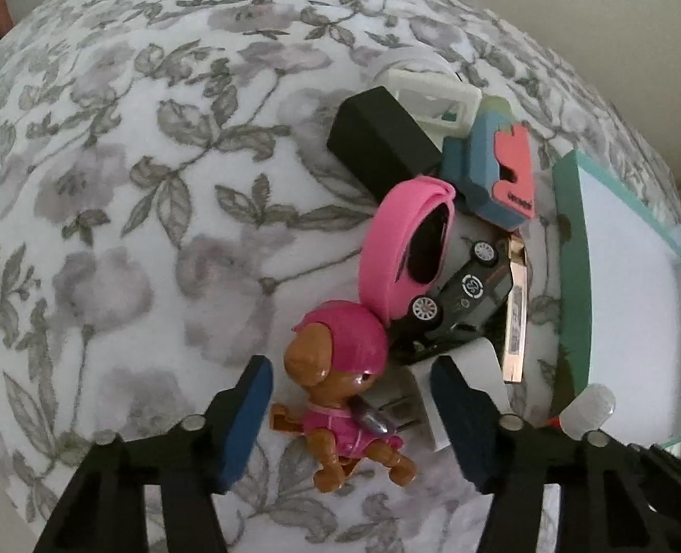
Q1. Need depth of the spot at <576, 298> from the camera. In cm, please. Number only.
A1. 15.7

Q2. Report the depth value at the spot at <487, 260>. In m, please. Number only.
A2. 0.131

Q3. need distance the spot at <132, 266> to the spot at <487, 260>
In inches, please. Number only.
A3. 6.6

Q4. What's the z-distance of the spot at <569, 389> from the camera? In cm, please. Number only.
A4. 14.0

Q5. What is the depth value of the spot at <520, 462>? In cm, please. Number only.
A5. 5.9

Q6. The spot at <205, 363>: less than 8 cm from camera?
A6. No

